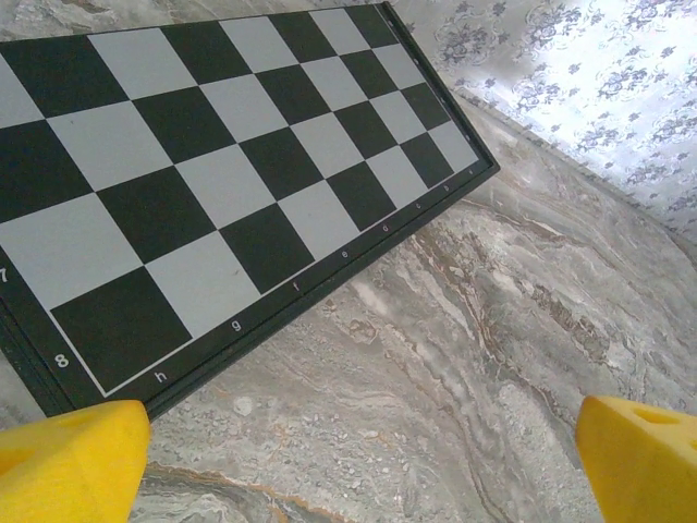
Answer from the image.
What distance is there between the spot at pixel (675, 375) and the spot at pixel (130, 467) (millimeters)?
Looks like 608 mm.
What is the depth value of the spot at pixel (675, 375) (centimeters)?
50.6 cm from the camera.
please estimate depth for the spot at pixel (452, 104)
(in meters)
Estimated at 0.373 m.
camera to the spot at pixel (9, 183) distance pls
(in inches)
Estimated at 6.9 in.
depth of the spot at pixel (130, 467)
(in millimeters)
Around 87 mm.
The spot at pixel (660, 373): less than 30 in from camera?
Yes.
